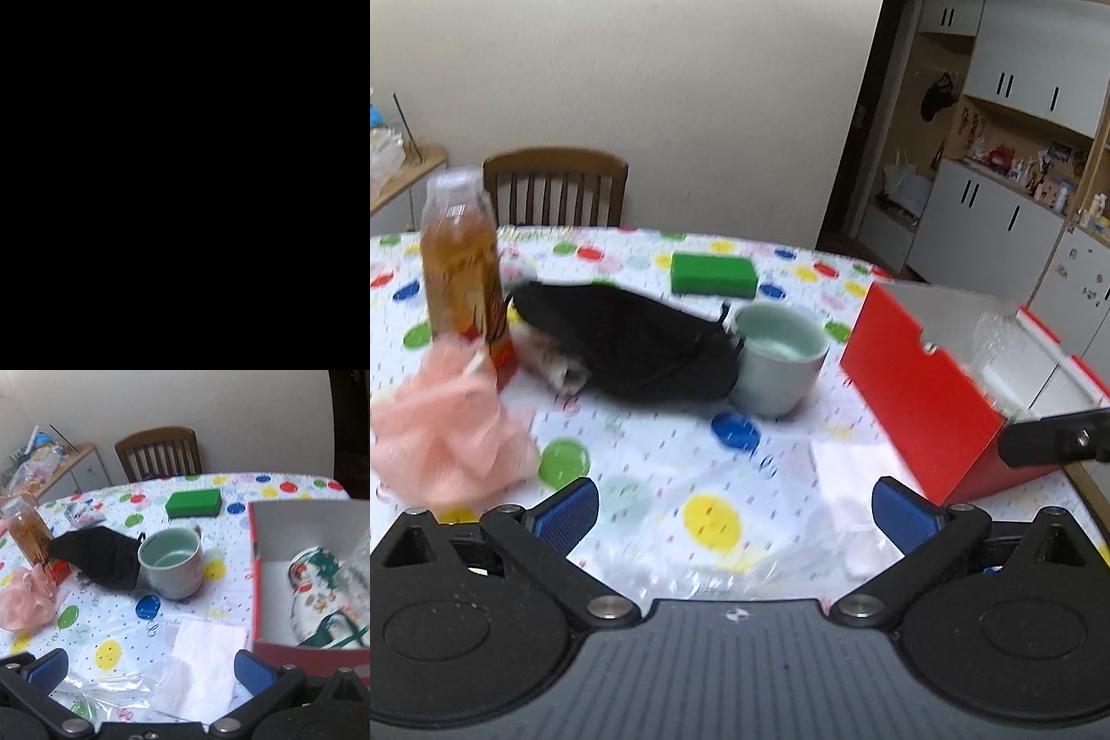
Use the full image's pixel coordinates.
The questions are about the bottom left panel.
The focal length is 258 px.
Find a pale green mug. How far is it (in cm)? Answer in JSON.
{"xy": [173, 567], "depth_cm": 29.8}
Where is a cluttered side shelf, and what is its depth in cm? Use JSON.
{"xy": [48, 460], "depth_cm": 92.0}
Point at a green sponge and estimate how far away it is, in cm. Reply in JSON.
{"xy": [193, 503], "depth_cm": 46.5}
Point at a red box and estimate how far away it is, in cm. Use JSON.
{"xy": [334, 656], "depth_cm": 15.6}
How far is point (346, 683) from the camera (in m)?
0.07
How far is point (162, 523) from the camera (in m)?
0.50
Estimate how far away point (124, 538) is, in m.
0.39
